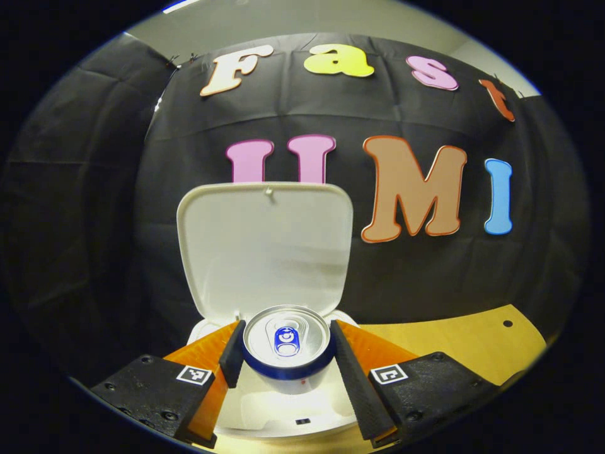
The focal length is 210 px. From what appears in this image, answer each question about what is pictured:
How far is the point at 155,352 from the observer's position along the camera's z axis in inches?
22.03

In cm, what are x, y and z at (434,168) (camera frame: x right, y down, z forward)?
(34.8, -17.3, 41.9)

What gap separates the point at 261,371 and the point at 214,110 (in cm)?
72.6

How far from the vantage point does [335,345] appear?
0.360 feet

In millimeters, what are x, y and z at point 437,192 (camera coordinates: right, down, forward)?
(361, -104, 436)

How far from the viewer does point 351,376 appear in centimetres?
6.9

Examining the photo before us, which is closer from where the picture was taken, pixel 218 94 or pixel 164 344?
pixel 218 94

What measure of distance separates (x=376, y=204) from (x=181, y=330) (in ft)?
3.078

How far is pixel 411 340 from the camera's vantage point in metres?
0.437

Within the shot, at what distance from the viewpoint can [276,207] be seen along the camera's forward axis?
0.636 feet

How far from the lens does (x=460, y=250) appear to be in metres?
0.465

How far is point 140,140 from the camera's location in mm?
518

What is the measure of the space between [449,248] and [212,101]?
0.927 metres

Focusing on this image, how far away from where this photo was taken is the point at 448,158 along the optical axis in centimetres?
40.4

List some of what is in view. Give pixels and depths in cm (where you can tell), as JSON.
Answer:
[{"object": "can", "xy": [286, 343], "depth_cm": 10.6}, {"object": "lid", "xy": [266, 248], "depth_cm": 20.1}, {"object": "bin", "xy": [272, 413]}]

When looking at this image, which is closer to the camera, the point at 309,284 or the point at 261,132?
the point at 309,284

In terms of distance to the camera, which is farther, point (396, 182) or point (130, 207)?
point (130, 207)

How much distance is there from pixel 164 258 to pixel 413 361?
77.6 cm
